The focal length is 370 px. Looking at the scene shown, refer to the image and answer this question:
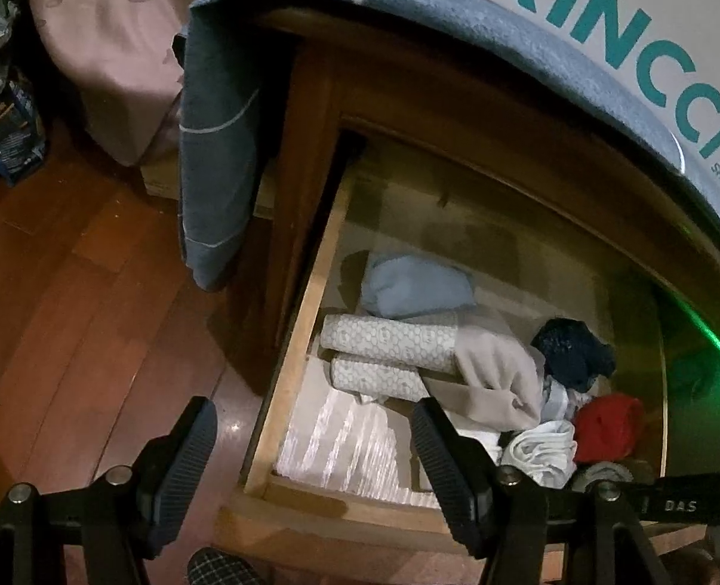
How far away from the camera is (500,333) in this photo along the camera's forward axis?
21.4 centimetres

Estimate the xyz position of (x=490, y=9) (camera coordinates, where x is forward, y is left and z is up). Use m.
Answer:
(0.082, -0.043, 0.086)

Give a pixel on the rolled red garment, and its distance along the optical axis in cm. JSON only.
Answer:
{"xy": [608, 422], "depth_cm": 22.3}

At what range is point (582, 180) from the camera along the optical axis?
0.163m

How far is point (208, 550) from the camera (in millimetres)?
337

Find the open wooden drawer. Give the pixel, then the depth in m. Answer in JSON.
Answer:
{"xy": [312, 301], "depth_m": 0.201}

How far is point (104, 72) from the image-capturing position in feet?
1.140

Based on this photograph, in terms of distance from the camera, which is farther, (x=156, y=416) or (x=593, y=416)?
(x=156, y=416)

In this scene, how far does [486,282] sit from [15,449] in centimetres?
65.9

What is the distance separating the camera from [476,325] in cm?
21.7

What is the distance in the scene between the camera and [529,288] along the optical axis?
1.119 feet

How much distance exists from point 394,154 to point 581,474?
0.305 metres

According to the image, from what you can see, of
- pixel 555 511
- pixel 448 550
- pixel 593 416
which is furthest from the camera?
pixel 593 416

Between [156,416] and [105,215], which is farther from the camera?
[105,215]

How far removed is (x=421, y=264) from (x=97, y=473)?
1.584 ft

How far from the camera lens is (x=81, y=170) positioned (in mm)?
537

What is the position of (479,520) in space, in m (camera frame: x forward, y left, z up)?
(0.064, -0.027, -0.048)

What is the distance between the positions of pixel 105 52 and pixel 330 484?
582 millimetres

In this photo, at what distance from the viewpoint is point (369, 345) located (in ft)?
0.732
